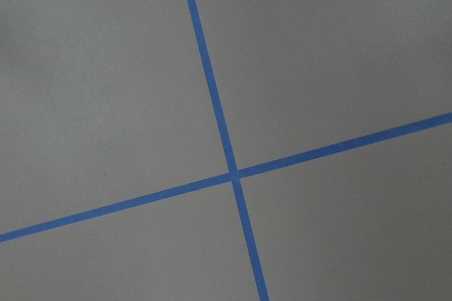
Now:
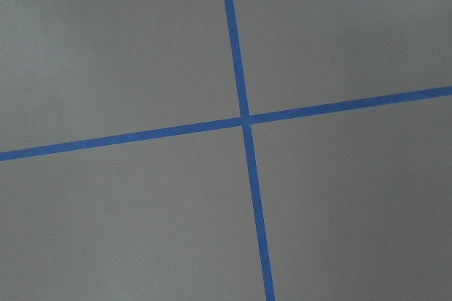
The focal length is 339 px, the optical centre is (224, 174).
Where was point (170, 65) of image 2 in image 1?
[157, 131]
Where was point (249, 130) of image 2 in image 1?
[239, 184]
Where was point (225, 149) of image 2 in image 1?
[217, 206]
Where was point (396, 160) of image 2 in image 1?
[397, 200]
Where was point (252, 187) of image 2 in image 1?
[248, 242]
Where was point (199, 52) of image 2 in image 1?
[183, 116]
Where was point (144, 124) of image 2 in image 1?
[139, 190]
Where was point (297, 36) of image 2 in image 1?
[275, 86]
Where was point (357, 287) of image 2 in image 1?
out of view
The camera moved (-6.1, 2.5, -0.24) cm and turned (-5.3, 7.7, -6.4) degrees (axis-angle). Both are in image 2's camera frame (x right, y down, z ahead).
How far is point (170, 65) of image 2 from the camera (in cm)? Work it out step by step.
Match in image 1: (157, 131)
Lens distortion: small
Without the rotation = (157, 131) rotated by (5.3, -7.7, 6.4) degrees = (114, 86)
Shift in x = 114 - 170 = -56 px
Pixels from centre = 114 - 224 = -110 px
Depth = (focal length * move right - pixels from centre * move ahead) / shift = (339 * (-6.1) - (-110) * (-0.24)) / (-56) = (-2067.9 - 26.4) / (-56) = -2094.3 / (-56) = 37.4 cm
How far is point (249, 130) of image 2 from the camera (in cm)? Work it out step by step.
Match in image 1: (239, 184)
Lens distortion: small
Without the rotation = (239, 184) rotated by (5.3, -7.7, 6.4) degrees = (194, 152)
Shift in x = 194 - 249 = -55 px
Pixels from centre = 194 - 224 = -30 px
Depth = (focal length * move right - pixels from centre * move ahead) / shift = (339 * (-6.1) - (-30) * (-0.24)) / (-55) = (-2067.9 - 7.2) / (-55) = -2075.1 / (-55) = 37.7 cm
